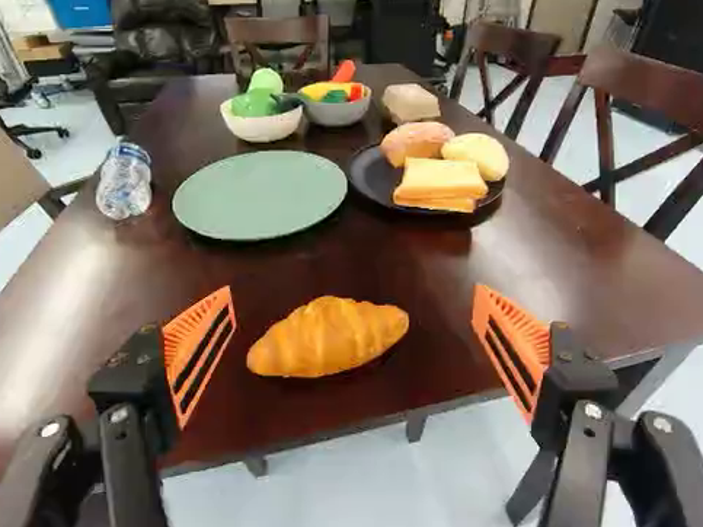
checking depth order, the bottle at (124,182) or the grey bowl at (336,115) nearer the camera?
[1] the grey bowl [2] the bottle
[2] the bottle

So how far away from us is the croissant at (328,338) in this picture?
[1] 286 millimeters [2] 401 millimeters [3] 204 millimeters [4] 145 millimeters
[1] 286 millimeters

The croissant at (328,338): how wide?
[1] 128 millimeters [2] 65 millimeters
[2] 65 millimeters

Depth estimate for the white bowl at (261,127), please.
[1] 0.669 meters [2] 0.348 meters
[1] 0.669 meters

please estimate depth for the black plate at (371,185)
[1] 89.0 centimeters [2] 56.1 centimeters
[2] 56.1 centimeters

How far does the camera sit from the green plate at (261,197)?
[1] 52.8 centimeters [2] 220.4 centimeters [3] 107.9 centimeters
[1] 52.8 centimeters

